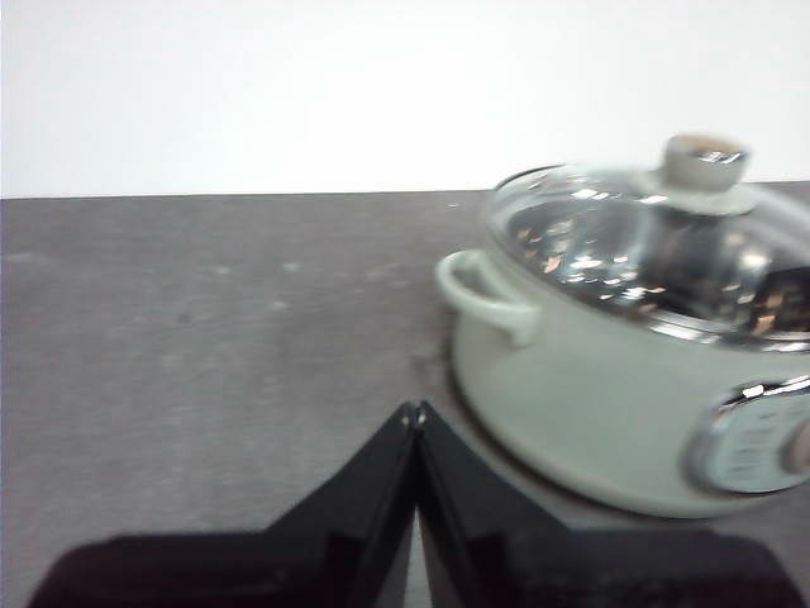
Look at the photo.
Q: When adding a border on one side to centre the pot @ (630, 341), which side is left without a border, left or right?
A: left
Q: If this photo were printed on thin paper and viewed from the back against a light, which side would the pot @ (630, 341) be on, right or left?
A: left
